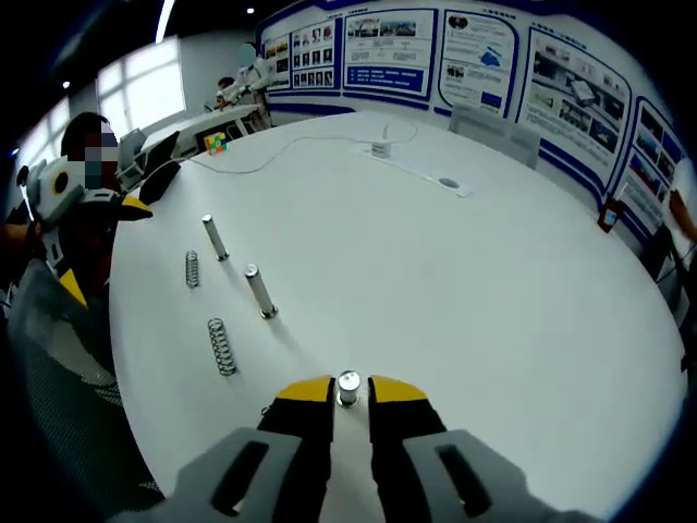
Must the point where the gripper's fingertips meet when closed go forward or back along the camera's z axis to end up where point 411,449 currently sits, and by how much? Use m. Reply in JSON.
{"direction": "back", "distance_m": 0.078}

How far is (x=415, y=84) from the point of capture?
1.603m

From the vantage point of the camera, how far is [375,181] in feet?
1.253

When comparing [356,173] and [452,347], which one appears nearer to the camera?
[452,347]

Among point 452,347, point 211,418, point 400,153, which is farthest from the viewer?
point 400,153

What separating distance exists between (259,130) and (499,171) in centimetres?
242.5

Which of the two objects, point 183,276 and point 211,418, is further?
point 183,276

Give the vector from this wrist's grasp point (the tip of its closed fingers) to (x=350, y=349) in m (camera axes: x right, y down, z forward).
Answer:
(-0.006, 0.005, 0.055)

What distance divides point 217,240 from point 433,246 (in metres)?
0.256

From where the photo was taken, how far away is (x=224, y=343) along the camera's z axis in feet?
0.567

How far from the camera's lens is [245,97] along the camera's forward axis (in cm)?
179.8

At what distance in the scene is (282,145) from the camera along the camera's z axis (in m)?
0.535

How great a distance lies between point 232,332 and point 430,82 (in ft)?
7.664

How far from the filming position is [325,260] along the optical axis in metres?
0.247

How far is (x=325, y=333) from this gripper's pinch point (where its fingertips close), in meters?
0.069

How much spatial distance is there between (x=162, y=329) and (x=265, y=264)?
14.1cm

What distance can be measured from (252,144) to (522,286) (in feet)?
2.377

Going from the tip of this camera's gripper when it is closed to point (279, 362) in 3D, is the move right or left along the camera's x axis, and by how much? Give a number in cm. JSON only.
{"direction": "left", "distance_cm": 6.3}

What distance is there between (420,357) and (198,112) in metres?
3.614

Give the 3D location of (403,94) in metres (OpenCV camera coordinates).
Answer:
(0.505, -1.727, 1.760)

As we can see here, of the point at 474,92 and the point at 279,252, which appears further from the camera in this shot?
the point at 474,92

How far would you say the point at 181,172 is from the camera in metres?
0.458

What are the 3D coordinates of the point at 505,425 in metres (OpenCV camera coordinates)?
(0.129, 0.133, 0.126)

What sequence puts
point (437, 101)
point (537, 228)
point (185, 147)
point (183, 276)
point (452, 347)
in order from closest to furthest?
point (452, 347) → point (183, 276) → point (537, 228) → point (437, 101) → point (185, 147)

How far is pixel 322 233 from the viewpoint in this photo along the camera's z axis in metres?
0.278

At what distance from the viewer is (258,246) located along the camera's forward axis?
0.260 m

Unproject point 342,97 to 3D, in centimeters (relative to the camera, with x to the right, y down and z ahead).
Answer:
(-12.4, -210.4, 226.1)
